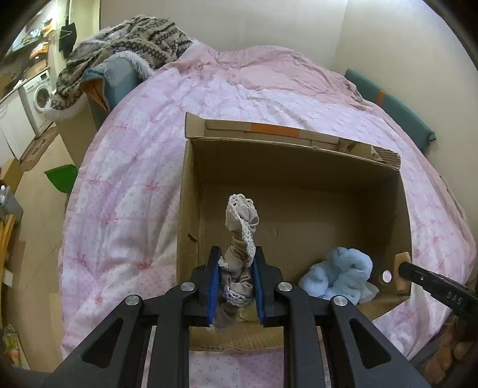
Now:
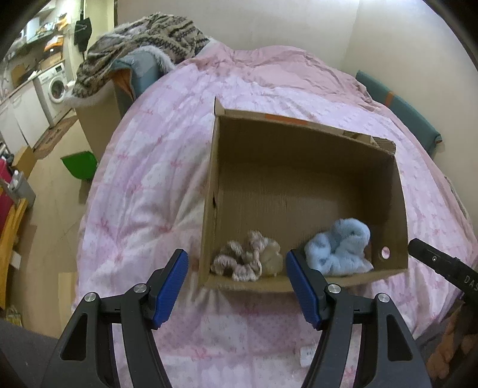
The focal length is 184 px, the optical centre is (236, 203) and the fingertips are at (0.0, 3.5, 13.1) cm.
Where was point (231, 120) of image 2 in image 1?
[206, 142]
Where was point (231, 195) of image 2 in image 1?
[214, 226]
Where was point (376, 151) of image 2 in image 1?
[380, 167]
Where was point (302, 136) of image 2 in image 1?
[291, 155]
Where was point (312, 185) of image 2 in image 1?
[306, 207]
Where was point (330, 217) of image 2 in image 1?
[327, 243]
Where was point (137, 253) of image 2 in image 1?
[116, 294]
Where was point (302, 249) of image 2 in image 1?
[295, 283]
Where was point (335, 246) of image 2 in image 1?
[333, 279]
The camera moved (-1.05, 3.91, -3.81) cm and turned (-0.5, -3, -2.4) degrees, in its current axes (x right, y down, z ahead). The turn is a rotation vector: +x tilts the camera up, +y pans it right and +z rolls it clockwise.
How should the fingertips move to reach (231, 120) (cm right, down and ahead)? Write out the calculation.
Same point in image 1: (206, 142)
Lens distortion: too large to triangulate
Estimated depth: about 20.0 cm
Right of the camera: about -0.6 cm
Down from the camera: about -9.7 cm
From the fingertips = (right, down, depth) - fingertips = (-0.6, -9.7, 20.0) - (0.0, 3.5, 13.1) = (-0.6, -13.2, 6.9) cm
Would closing now pinch that exact spot? no
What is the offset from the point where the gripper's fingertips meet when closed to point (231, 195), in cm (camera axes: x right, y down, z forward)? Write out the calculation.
Same point in image 1: (214, 226)
Lens distortion: small
With the camera's turn undone = (214, 226) rotated by (0.5, 3, 2.4) degrees = (223, 224)
Parallax in y = 224 - 195 = 29 px
Pixels from centre = 224 - 203 = 21 px
Depth = (focal length * move down - pixels from centre * move ahead) / parallax = (184 * 3.91 - 21 * (-3.81)) / 29 = (719.44 - (-80.01)) / 29 = 799.45 / 29 = 27.6 cm
Right of the camera = (x - centre x) * depth / focal length = (231 - 236) * 27.6 / 184 = -0.8 cm
Down from the camera = (y - centre y) * depth / focal length = (195 - 203) * 27.6 / 184 = -1.2 cm
From the fingertips = (right, down, depth) - fingertips = (-0.8, -1.2, 27.6) - (0.0, 3.5, 13.1) = (-0.8, -4.7, 14.5) cm
Would closing now pinch that exact spot? no
